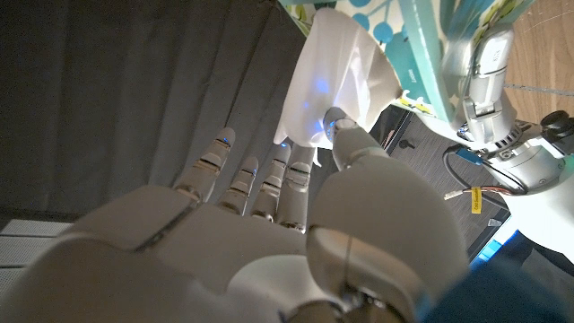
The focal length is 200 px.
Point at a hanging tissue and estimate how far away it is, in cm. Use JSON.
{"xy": [336, 73], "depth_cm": 11.5}
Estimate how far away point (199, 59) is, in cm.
55.2
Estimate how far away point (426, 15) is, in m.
0.085
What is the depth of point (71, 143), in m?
0.510
